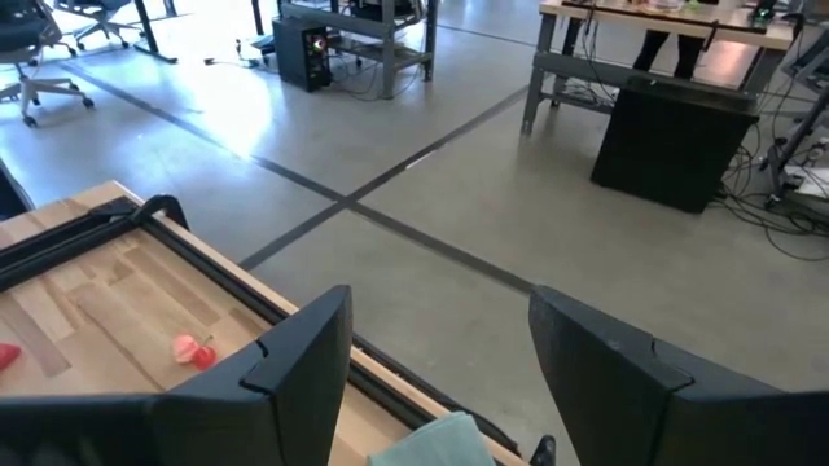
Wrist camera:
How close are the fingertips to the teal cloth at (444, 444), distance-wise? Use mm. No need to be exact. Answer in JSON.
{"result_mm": 368}

